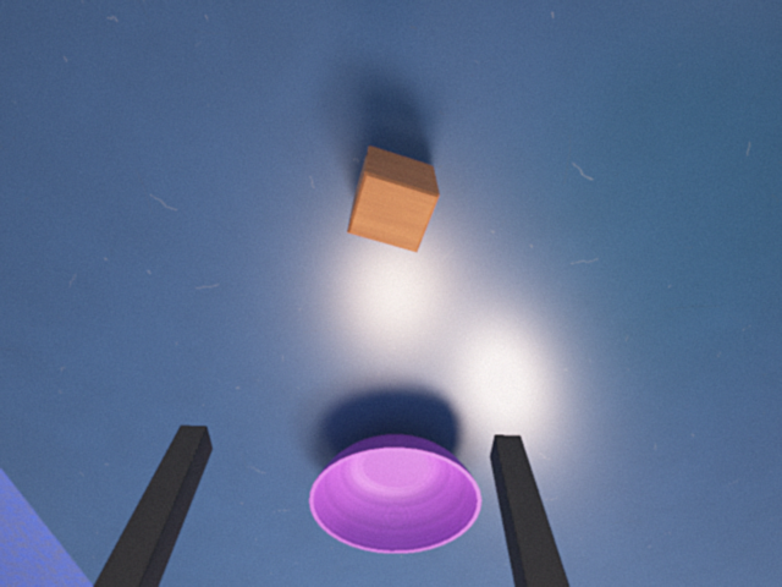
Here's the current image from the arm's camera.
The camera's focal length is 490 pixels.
For the next grasp on the point at x=293, y=411, shift left or shift right?
Answer: left
To get my fingers lined up with the block, which way and how far do I move sideways?
Answer: right: 0.5 in
Would you need to slide right to line up with the bowl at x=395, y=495?
Answer: yes
Figure out whether the point at x=634, y=22 lies left or right of the hand.
Answer: right
